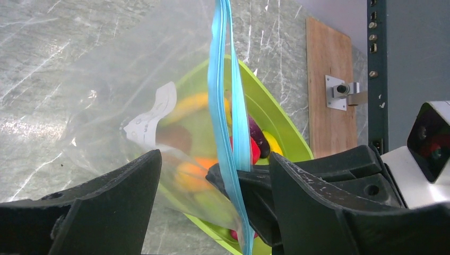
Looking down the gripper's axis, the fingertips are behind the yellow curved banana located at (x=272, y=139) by 23.6 centimetres.
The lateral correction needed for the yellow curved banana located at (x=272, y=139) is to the right.
